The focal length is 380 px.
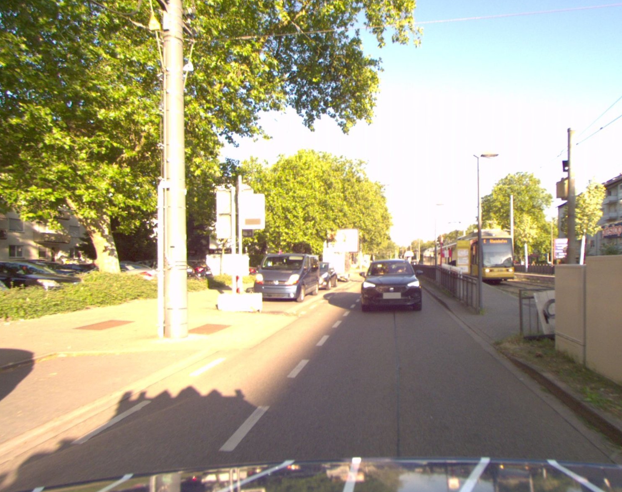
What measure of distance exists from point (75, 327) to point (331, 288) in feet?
51.7

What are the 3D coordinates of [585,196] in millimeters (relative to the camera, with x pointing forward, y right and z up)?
(23168, 18190, 3321)

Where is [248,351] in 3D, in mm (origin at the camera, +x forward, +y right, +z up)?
(7488, -1137, -2049)

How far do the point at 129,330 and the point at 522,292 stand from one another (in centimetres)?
1657

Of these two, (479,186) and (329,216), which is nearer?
(479,186)

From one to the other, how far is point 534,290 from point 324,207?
26686mm

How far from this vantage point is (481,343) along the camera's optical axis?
6960 mm

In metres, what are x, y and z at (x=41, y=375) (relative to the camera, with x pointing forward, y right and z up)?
(6.03, -3.88, -1.91)

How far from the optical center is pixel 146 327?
9.56 m

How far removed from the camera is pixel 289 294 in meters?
14.2

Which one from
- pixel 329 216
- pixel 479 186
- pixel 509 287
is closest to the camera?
pixel 479 186

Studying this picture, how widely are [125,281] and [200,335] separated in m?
6.90

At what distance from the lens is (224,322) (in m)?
10.6

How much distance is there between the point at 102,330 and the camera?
30.4 feet

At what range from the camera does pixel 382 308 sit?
13.0 meters

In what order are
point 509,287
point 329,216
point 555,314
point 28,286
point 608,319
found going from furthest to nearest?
point 329,216, point 509,287, point 28,286, point 555,314, point 608,319

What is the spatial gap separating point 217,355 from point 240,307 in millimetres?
4573

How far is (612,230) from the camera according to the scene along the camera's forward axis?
4130 centimetres

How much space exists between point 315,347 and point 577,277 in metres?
4.73

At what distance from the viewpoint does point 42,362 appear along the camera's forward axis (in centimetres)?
654

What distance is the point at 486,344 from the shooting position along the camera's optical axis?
6884mm

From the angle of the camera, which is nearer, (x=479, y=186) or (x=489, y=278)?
(x=479, y=186)

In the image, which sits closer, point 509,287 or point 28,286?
point 28,286
